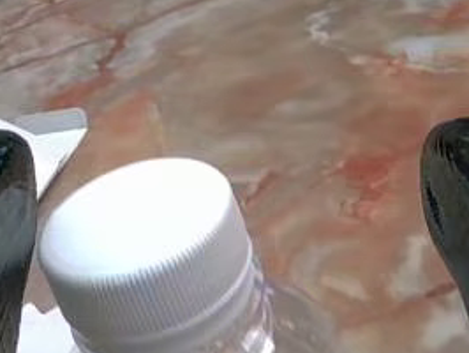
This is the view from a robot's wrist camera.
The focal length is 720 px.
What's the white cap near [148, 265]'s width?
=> 2.6 cm
